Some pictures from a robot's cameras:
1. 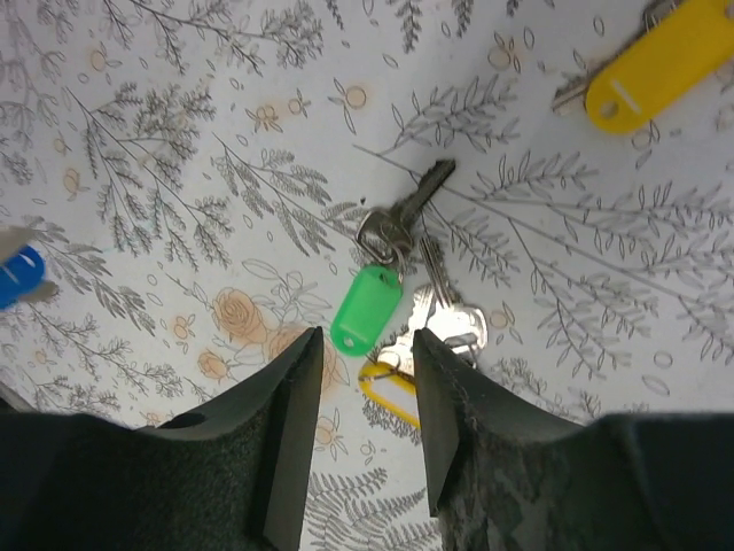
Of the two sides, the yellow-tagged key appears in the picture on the right.
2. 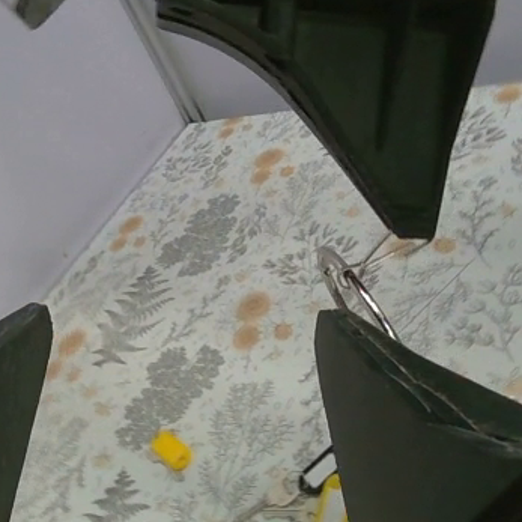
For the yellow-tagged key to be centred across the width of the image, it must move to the right.
